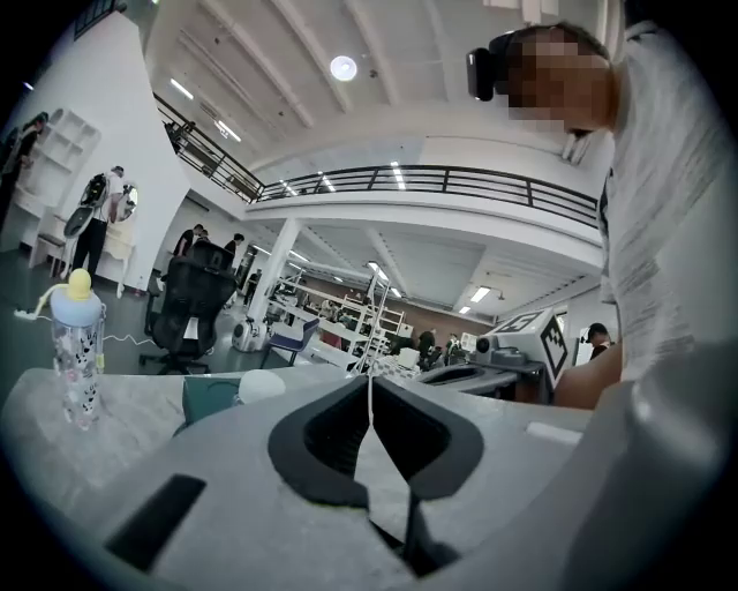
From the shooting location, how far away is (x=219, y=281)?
1.006 meters

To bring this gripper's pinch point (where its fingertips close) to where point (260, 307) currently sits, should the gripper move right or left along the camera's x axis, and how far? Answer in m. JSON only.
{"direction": "left", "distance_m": 2.019}

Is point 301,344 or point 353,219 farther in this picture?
point 353,219

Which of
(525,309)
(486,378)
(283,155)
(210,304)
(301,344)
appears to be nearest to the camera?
(486,378)

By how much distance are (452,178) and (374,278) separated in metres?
2.156

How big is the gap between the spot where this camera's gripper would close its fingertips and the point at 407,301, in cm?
602.6

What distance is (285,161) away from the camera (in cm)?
489.8

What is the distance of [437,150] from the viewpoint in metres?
2.779

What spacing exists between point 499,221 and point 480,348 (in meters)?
2.377

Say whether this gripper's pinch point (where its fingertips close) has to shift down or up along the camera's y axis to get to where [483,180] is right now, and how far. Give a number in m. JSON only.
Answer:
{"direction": "up", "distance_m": 1.829}

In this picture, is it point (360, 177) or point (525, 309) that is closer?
point (360, 177)

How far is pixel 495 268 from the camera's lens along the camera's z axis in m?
2.958

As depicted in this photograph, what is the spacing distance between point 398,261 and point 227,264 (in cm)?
380.0

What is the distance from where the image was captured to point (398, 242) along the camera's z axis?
3.518 m

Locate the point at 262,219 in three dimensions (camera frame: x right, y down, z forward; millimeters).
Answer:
(-2650, -1764, 3774)

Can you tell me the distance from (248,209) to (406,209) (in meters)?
4.420

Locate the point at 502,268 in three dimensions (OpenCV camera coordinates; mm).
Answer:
(2565, -427, 2857)

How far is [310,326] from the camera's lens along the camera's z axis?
6.822 ft

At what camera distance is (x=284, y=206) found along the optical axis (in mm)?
3330

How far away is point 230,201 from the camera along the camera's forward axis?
375.1cm

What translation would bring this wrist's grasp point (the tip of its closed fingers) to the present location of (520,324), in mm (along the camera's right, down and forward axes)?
(177, -11, 61)

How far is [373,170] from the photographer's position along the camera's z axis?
304.8 cm

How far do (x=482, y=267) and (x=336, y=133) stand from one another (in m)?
5.200

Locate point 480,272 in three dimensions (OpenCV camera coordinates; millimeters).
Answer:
(2210, -349, 3100)

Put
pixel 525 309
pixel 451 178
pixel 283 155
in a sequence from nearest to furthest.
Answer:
pixel 451 178 → pixel 525 309 → pixel 283 155

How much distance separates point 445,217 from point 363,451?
7.869ft

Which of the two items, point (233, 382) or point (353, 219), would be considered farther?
point (353, 219)
